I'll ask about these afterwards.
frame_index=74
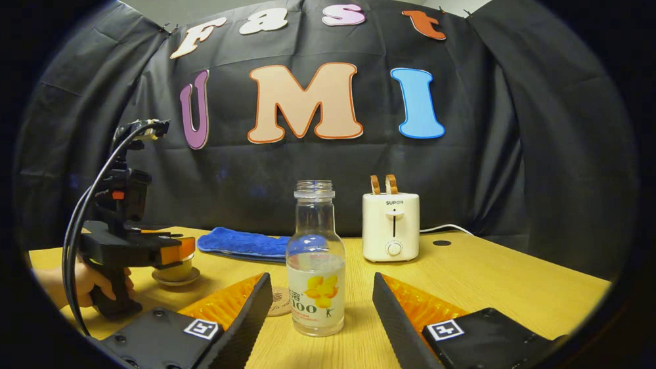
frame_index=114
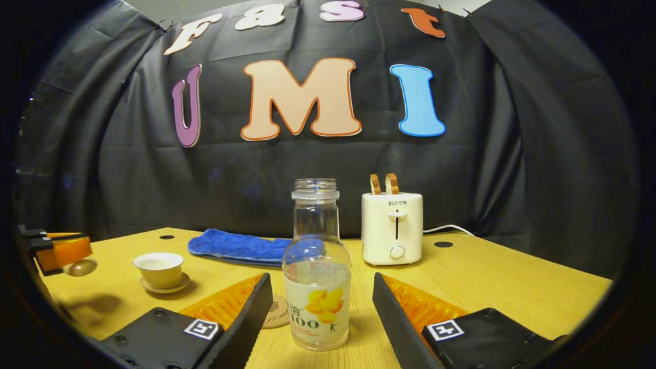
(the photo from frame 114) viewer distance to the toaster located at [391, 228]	382 mm
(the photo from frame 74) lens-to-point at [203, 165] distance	608 mm
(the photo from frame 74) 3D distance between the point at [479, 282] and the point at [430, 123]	556 mm
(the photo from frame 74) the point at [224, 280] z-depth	287 mm
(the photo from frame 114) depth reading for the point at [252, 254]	375 mm
